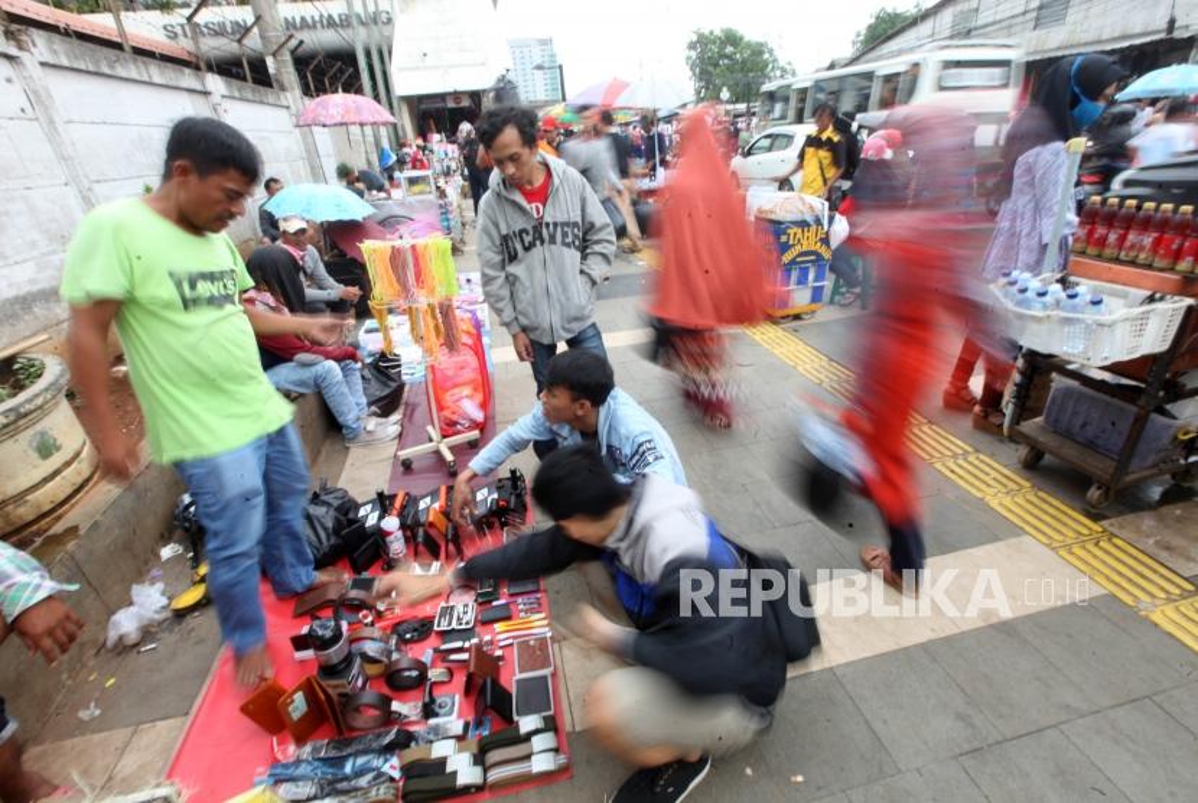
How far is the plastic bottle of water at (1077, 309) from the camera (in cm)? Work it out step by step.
Edge pixels: (1079, 286), (1073, 350)
Actual size ≈ 29.3 cm
Apparent size = √((1079 − 1073)² + (350 − 286)²) = 64 px
Focal length ≈ 570 px
Distance = focal length × actual size / apparent size = 570 × 29.3 / 64 = 261.0 cm
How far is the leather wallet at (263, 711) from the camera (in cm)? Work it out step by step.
Edge pixels: (270, 679), (270, 734)
Actual size ≈ 19.4 cm
Apparent size = 734 − 679 = 55 px
Distance = focal length × actual size / apparent size = 570 × 19.4 / 55 = 201.1 cm
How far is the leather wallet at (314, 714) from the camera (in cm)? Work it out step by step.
Edge pixels: (300, 681), (315, 734)
Actual size ≈ 19.8 cm
Apparent size = √((315 − 300)² + (734 − 681)²) = 55 px
Distance = focal length × actual size / apparent size = 570 × 19.8 / 55 = 205.2 cm
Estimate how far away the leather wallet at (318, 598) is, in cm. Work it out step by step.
Edge pixels: (293, 610), (344, 588)
Actual size ≈ 26.2 cm
Apparent size = √((344 − 293)² + (610 − 588)²) = 56 px
Distance = focal length × actual size / apparent size = 570 × 26.2 / 56 = 266.7 cm
